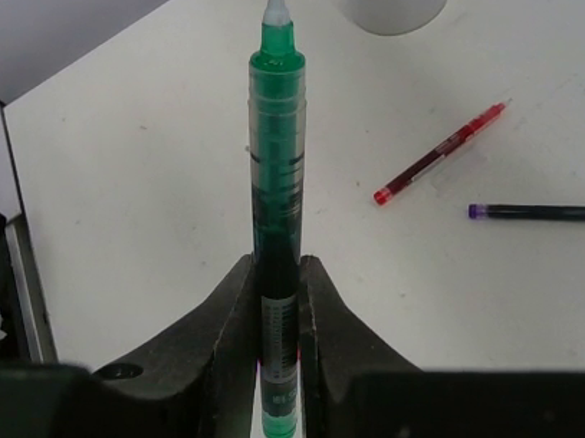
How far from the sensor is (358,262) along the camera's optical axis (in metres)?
0.39

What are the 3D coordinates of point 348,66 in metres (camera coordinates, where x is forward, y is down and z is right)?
(0.476, -0.130, 0.048)

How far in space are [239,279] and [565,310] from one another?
269mm

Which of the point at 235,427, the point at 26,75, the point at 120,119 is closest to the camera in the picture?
the point at 235,427

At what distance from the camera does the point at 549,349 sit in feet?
1.05

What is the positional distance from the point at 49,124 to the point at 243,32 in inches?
8.75

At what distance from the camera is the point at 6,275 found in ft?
1.60

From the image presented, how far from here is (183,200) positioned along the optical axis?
469mm

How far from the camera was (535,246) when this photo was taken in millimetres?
351

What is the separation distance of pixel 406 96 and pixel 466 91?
0.05 metres

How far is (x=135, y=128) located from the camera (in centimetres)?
53.2

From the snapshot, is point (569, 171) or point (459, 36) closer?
point (569, 171)

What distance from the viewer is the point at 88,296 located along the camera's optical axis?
0.46m

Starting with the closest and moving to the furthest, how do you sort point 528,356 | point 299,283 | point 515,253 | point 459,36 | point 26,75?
point 299,283 < point 528,356 < point 515,253 < point 459,36 < point 26,75

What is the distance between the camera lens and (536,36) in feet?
1.40

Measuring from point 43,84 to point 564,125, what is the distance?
1.724 feet

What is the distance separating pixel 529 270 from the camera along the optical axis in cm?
34.5

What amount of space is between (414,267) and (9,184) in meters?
0.41

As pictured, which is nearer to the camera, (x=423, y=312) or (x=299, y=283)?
(x=299, y=283)

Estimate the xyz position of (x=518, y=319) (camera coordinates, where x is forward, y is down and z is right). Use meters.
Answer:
(0.335, 0.060, 0.135)

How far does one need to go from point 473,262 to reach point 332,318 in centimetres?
28.2

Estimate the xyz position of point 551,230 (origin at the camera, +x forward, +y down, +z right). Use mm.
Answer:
(353, 7, 164)

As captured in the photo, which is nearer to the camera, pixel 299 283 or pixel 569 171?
pixel 299 283
